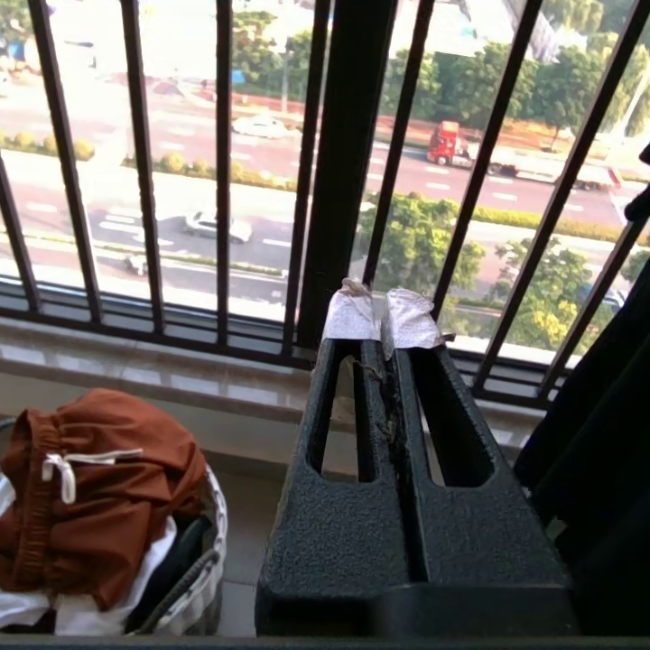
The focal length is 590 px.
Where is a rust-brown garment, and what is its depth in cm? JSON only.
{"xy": [62, 547], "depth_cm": 76.0}
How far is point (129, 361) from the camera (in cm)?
120.3
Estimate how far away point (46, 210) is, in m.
1.08
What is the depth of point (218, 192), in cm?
100.9
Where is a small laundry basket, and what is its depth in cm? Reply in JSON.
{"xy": [187, 612], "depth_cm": 80.3}
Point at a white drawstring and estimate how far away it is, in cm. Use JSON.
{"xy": [59, 461], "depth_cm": 79.2}
